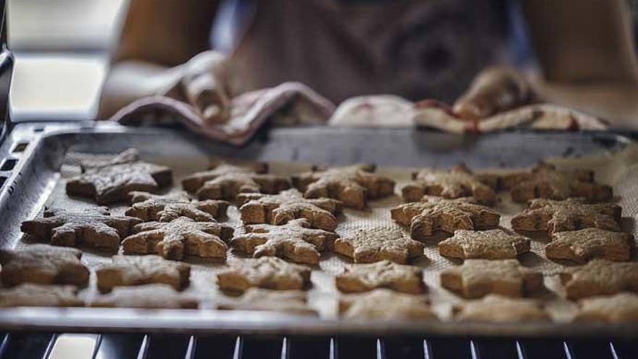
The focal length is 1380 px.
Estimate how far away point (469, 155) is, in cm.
103.9
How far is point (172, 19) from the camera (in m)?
1.276
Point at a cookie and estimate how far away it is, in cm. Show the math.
Pixel: (81, 228)
Edge pixels: (20, 227), (139, 223)
Span in pixels = sqrt((139 - 20)^2 + (227 - 223)^2) = 119 px
Actual span: about 7.7 cm
Depth = focal length * actual span / span in pixels = 1380 * 7.7 / 119 = 89.3 cm
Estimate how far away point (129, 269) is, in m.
0.828
